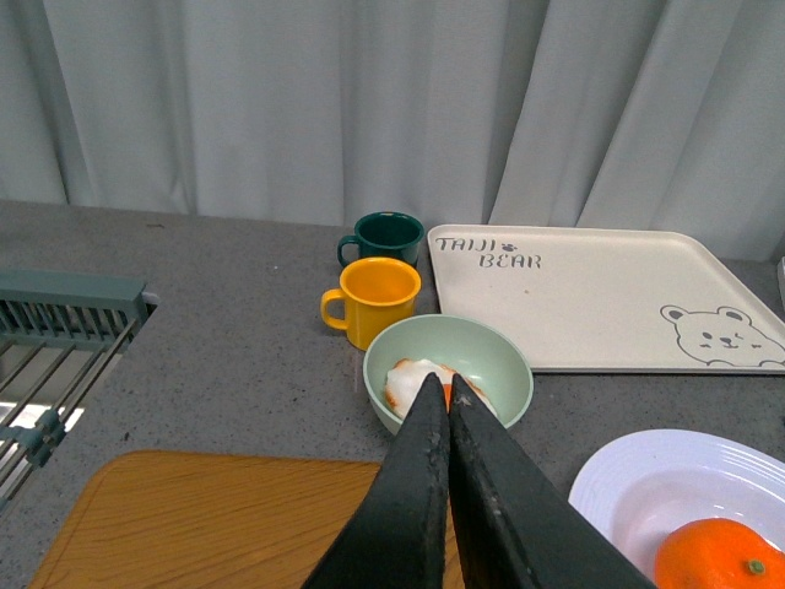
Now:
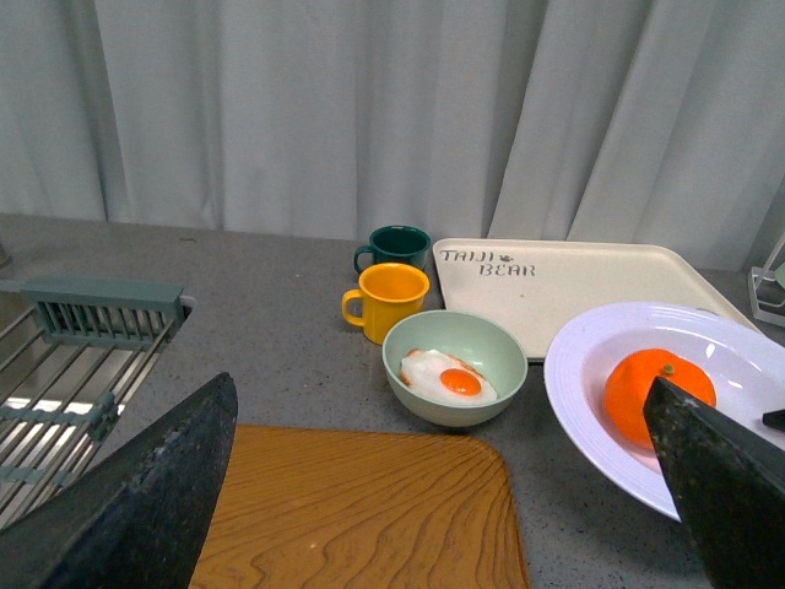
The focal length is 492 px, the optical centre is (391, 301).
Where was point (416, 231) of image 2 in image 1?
[408, 218]
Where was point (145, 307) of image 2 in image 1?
[103, 305]
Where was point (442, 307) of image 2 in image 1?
[436, 306]
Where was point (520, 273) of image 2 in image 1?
[525, 264]
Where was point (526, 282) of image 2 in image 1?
[531, 275]
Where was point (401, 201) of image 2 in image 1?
[393, 183]
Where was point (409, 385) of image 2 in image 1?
[394, 407]
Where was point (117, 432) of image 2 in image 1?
[54, 461]
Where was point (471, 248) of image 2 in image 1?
[470, 235]
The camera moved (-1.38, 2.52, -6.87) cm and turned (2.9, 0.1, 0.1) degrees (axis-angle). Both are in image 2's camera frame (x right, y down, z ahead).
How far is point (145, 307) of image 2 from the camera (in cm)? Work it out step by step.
In image 1: (103, 305)
Lens distortion: small
Without the rotation = (103, 305) rotated by (-2.9, -0.1, -0.1) degrees = (101, 330)
Disparity in x = 101 − 145 = -44 px
Pixels from centre = 101 − 391 = -290 px
Depth = (focal length × move right − pixels from centre × move ahead) / disparity = (492 × (-1.38) − (-290) × (-6.87)) / (-44) = (-678.96 − 1992.3) / (-44) = -2671.26 / (-44) = 60.7 cm
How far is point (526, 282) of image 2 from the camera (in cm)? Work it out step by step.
In image 1: (531, 275)
Lens distortion: small
Without the rotation = (531, 275) rotated by (-2.9, -0.1, -0.1) degrees = (530, 300)
Disparity in y = 300 − 282 = 18 px
Pixels from centre = 300 − 301 = -1 px
Depth = (focal length × move down − pixels from centre × move ahead) / disparity = (492 × 2.52 − (-1) × (-6.87)) / 18 = (1239.84 − 6.87) / 18 = 1232.97 / 18 = 68.5 cm
